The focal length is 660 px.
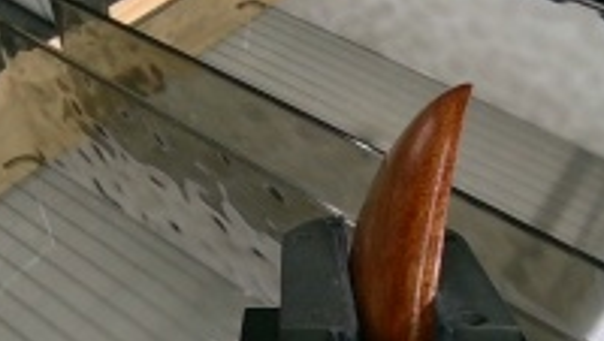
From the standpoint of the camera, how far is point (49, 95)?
277 millimetres

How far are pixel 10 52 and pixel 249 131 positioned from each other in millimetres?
106

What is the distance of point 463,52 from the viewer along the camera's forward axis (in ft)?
1.191

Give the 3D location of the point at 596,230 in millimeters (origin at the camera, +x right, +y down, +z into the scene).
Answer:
(141, 29, 311)

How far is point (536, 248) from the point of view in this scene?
0.207m

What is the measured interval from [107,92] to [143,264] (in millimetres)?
74

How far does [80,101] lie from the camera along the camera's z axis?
10.39 inches

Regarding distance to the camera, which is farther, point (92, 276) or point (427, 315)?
point (92, 276)

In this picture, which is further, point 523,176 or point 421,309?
point 523,176

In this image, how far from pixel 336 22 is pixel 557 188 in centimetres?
16.2

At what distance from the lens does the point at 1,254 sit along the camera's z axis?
0.901 feet

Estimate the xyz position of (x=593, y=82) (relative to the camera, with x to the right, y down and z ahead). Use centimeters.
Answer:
(14.6, -4.3, 33.0)

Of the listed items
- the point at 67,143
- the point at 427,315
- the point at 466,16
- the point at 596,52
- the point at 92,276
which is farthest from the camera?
the point at 466,16

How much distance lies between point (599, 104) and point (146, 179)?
227 millimetres

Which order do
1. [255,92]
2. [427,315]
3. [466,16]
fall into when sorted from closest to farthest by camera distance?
[427,315] < [255,92] < [466,16]

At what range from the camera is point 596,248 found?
30.3 centimetres

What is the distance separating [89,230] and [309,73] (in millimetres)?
157

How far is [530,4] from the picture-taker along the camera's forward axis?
0.329 m

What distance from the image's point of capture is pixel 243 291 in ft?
0.882

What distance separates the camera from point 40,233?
11.15 inches

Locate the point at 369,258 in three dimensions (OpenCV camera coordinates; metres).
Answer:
(0.009, 0.012, 0.089)

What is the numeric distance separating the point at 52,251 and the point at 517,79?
248mm

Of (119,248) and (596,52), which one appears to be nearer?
(119,248)
